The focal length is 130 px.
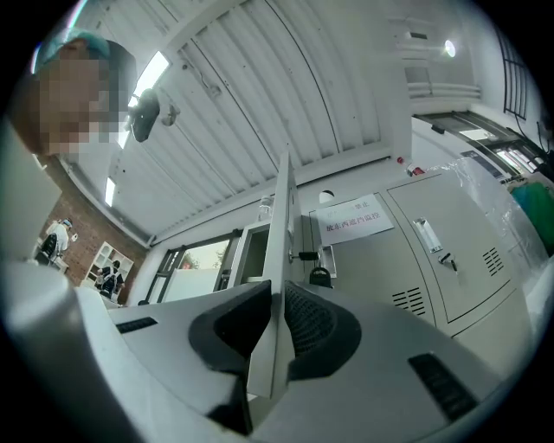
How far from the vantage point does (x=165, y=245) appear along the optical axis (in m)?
2.86

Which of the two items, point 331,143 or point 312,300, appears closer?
point 312,300

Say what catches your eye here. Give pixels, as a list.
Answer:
- padlock (320, 279)

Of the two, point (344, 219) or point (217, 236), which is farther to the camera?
point (217, 236)

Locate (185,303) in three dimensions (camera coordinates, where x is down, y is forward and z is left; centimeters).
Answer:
(4.9, 6.0, 5.4)

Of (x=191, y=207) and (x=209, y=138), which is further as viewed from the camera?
(x=191, y=207)

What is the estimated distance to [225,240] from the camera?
202.4 centimetres

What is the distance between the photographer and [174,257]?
2.63 metres

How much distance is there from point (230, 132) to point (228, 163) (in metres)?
0.38

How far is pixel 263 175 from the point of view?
1556 mm

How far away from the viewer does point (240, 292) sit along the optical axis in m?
0.08

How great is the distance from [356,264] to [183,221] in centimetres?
298.3

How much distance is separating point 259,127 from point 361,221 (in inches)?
51.07

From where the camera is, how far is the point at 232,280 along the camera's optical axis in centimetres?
44.7

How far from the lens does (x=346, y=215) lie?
38.8 cm

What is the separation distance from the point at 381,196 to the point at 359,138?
3.856ft

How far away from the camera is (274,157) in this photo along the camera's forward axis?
137.8cm

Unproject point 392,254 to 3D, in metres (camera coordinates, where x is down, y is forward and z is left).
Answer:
(0.083, 0.250, -0.277)
